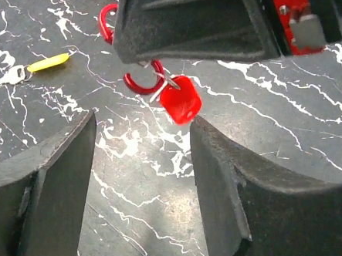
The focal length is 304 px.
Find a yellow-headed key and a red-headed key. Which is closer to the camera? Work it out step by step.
Yellow-headed key: at (48, 62), depth ≈ 34.1 cm
Red-headed key: at (180, 99), depth ≈ 16.3 cm
Comparison: 16.3 < 34.1
Closer: red-headed key
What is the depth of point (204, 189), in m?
0.11
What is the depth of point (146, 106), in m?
0.31
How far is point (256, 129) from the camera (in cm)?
27.7
